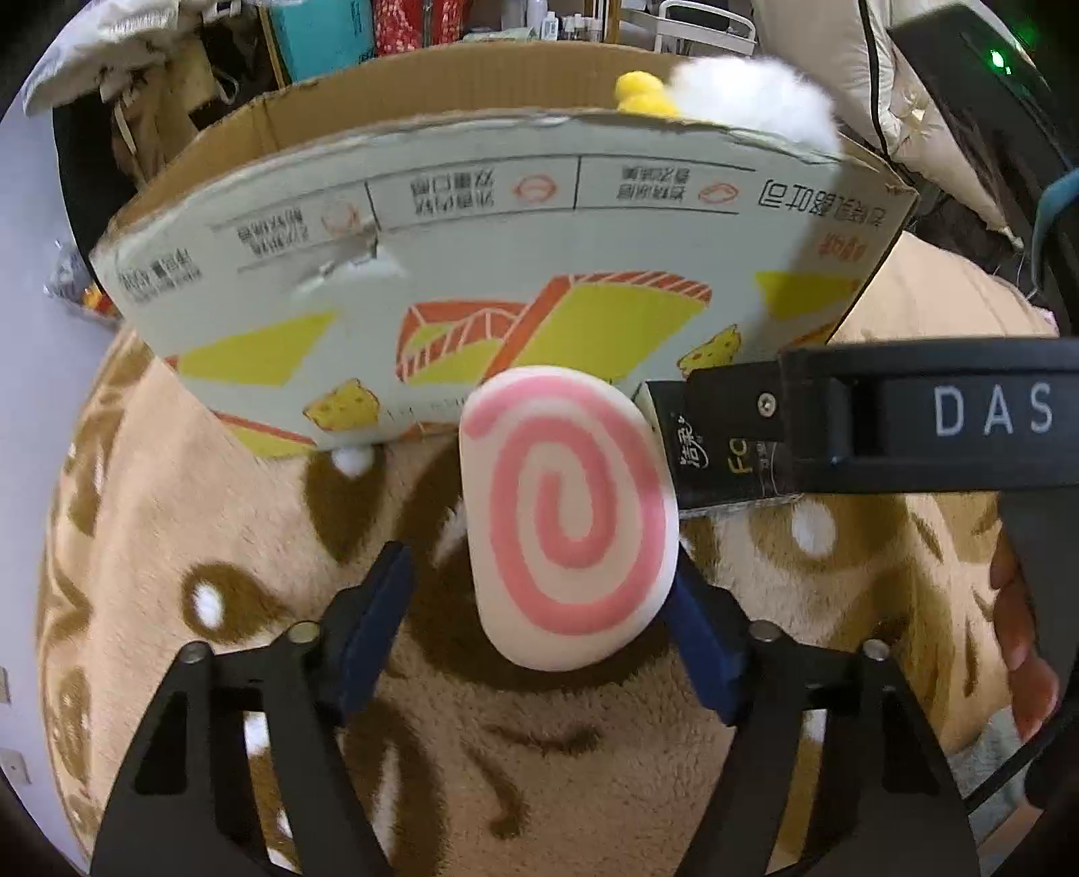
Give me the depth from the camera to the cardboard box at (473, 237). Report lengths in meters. The cardboard box at (473, 237) appears at a camera distance of 0.079 metres.
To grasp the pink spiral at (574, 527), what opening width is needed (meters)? From the image, the width of the pink spiral at (574, 527) is estimated at 0.051 metres.
